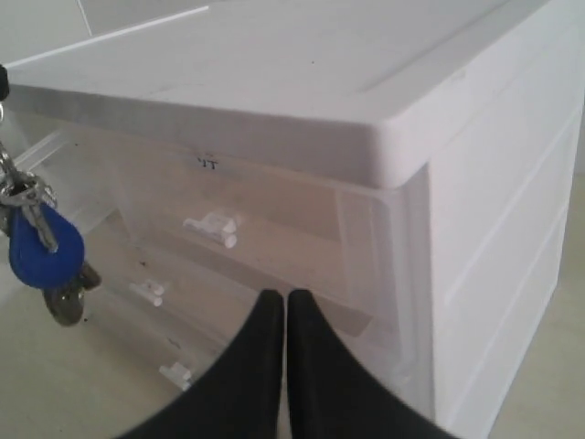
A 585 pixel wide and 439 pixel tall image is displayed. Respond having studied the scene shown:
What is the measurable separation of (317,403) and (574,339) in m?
0.318

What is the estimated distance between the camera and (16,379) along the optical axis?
1.214 feet

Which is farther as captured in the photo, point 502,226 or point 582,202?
point 582,202

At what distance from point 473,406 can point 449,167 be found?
151mm

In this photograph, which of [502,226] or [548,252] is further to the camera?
[548,252]

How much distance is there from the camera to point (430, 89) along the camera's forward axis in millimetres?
133

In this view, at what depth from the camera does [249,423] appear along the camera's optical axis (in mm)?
61

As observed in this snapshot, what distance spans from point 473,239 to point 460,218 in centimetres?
2.3

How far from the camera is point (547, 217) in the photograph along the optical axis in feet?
0.937

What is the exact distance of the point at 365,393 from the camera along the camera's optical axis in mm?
71

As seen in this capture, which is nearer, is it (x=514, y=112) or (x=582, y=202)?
(x=514, y=112)

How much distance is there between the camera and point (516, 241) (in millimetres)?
238

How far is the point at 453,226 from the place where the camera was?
0.166 meters

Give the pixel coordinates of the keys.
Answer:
(39, 250)

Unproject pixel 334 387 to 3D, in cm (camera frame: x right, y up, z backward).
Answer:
(0.7, -3.0, -7.3)

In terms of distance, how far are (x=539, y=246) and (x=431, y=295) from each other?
6.32 inches

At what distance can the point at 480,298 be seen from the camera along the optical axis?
8.27 inches

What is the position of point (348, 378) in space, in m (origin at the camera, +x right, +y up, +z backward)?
(0.010, -0.029, -0.076)
